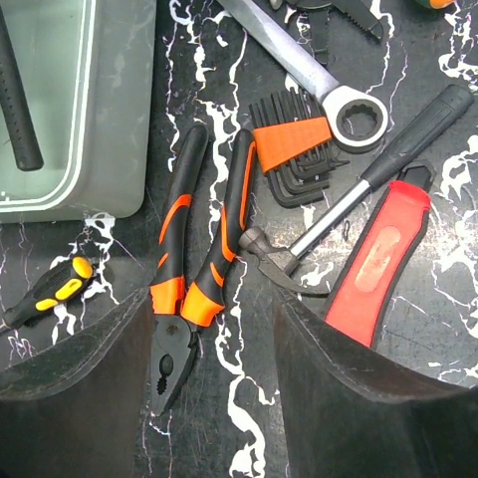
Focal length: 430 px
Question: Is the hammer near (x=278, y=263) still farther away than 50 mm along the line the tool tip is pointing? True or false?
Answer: true

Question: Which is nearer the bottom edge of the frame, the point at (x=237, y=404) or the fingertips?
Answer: the point at (x=237, y=404)

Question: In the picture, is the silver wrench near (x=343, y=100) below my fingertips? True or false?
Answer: false

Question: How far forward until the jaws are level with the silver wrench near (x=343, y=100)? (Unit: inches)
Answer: 6.7

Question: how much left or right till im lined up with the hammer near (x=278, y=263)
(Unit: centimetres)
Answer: right by 4.2

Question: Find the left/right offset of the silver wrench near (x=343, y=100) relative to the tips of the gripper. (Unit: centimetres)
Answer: right by 8.7

